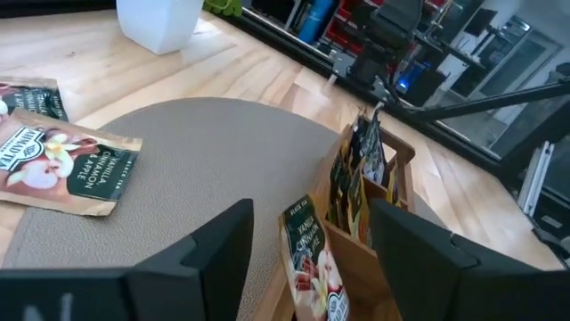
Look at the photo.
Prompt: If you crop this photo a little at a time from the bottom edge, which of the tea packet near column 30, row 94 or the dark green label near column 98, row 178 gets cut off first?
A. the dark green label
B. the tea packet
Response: A.

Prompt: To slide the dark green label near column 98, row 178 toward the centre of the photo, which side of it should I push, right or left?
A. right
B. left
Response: B.

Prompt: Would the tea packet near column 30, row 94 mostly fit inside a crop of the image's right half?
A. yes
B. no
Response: B.

